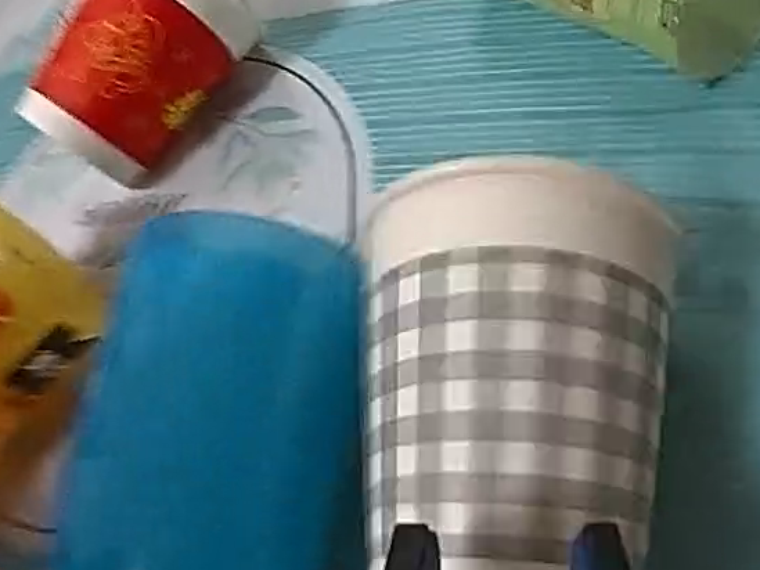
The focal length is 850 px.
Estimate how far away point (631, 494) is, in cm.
15.4
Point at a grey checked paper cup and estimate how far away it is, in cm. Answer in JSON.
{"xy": [518, 383], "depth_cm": 14.7}
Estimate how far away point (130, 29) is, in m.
0.251
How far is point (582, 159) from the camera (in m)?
0.242
